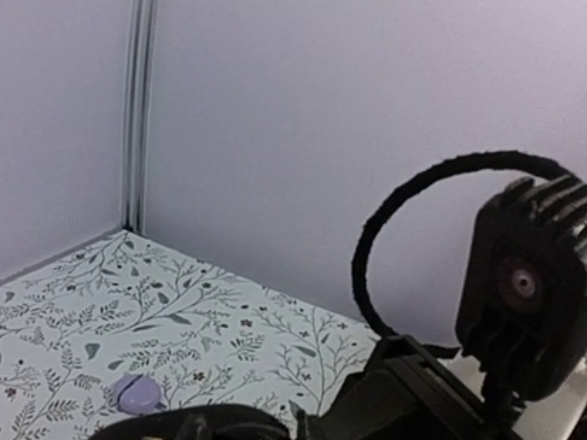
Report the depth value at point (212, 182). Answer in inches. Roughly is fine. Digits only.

32

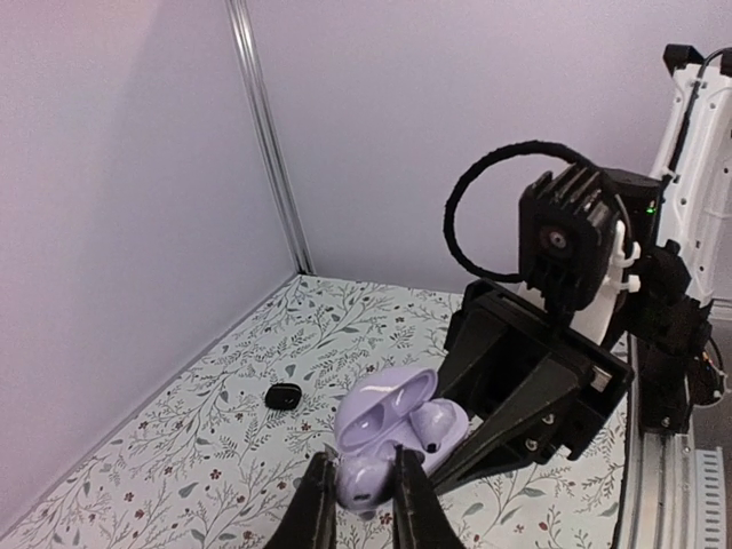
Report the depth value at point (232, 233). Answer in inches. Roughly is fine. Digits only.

31

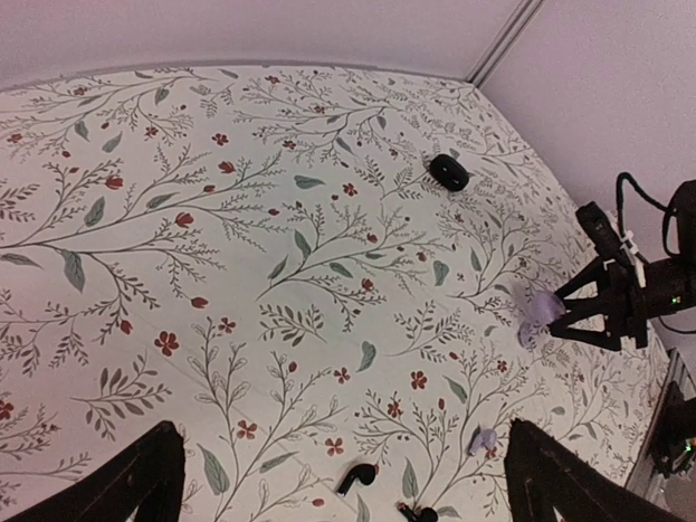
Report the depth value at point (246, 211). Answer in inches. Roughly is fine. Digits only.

13

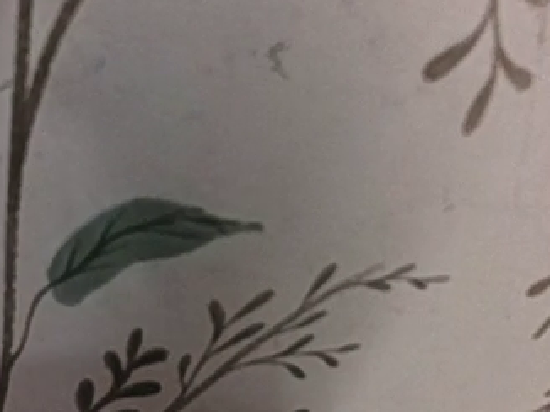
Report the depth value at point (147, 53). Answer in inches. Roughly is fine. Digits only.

2

